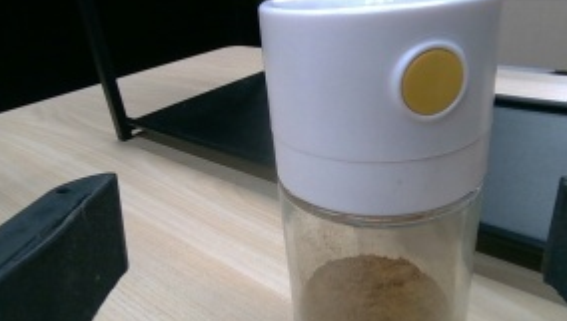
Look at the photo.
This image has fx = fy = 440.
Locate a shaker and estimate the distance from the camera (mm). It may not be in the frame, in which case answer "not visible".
(x=382, y=180), 103 millimetres
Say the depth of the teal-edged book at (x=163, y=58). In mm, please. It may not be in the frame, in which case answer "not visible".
not visible
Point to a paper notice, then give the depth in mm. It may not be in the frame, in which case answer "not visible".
not visible
